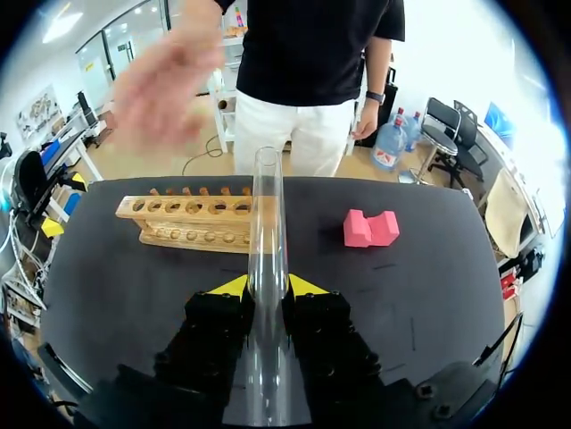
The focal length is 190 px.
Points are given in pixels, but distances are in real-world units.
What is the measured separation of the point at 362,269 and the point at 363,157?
1.602 meters

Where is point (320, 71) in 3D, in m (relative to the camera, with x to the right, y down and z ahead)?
(0.105, -0.310, 0.335)

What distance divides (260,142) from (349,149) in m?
1.299

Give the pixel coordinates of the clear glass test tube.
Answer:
(266, 222)

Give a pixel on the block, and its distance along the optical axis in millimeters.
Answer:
[375, 228], 259 millimeters

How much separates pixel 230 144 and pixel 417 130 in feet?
6.232

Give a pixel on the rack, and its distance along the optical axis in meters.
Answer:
[189,219], 0.198 meters

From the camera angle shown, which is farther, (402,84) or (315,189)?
(402,84)

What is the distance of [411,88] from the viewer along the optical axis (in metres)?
1.228

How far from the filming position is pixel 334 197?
0.325 metres

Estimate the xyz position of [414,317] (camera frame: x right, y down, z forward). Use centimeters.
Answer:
(20.9, 16.3, 18.6)

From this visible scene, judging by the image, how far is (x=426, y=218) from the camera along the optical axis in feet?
0.956

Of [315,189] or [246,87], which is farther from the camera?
[246,87]

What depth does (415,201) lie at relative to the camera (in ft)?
1.043

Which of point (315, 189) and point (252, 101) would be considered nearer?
point (315, 189)

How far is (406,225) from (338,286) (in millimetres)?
180

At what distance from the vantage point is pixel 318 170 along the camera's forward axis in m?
0.589

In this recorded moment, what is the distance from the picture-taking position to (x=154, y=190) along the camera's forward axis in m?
0.243

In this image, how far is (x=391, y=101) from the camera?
1214 millimetres

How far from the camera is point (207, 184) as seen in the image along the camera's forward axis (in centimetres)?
34.7
